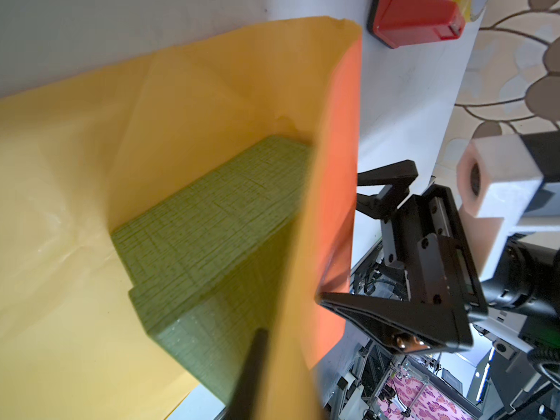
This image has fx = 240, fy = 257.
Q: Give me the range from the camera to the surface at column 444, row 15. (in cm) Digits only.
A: 18.7
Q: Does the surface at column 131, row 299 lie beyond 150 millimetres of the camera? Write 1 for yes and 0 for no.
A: 0
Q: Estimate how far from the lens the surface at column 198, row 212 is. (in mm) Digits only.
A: 132
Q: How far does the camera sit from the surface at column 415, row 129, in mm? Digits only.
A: 417
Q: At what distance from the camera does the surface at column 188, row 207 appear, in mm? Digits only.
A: 137
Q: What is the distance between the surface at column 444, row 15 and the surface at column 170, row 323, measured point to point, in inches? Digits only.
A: 10.5
